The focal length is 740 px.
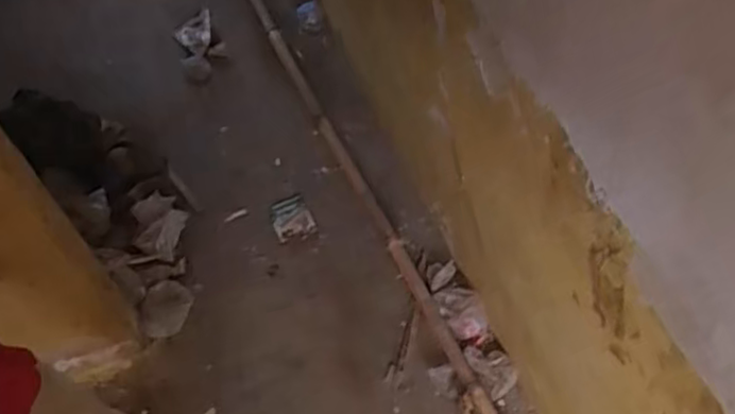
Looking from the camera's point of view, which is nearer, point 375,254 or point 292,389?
point 292,389

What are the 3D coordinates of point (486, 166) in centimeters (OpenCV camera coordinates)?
(21.2, -7.3, 130.7)

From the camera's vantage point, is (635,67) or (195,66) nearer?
(635,67)

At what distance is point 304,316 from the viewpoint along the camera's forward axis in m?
1.62

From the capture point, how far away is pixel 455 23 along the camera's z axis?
1.13 m

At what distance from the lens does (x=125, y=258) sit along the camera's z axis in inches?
65.75

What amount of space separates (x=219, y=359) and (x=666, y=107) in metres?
1.14

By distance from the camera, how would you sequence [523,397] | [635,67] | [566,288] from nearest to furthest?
[635,67] < [566,288] < [523,397]

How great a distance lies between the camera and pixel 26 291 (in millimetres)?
1346

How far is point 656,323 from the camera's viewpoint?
85.6cm

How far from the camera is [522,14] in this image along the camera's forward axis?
0.93 meters

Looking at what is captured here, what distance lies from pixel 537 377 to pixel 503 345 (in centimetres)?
9.8

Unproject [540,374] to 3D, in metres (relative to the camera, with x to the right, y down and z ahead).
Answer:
(0.333, 0.323, 1.420)

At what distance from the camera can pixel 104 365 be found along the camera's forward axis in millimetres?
1551

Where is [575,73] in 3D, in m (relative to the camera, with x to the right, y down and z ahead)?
(0.243, -0.156, 0.859)

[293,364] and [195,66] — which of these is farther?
[195,66]

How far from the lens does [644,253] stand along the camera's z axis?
32.26 inches

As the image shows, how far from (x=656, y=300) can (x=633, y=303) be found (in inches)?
1.79

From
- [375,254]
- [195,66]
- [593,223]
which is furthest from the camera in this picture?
[195,66]

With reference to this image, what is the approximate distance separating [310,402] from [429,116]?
0.63 metres

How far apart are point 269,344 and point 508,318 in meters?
0.51

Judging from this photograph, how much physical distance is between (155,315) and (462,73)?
2.963 feet

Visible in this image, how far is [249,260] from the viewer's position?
5.645ft
